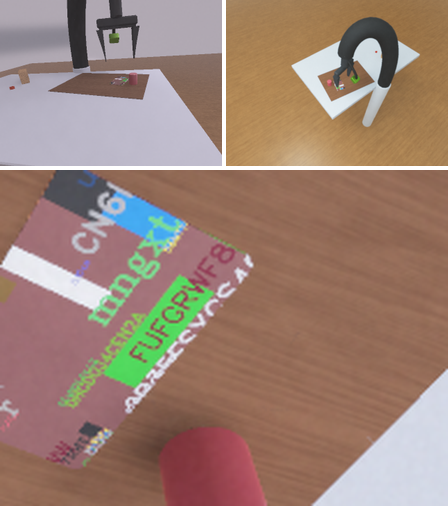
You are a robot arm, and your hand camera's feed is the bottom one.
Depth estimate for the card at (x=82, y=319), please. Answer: About 6.4 in
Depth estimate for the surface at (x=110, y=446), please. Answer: About 7.6 in
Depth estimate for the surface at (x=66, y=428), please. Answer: About 7.2 in
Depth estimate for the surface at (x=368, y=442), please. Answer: About 8.3 in
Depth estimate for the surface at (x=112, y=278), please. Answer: About 6.2 in
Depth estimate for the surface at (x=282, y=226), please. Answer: About 6.3 in
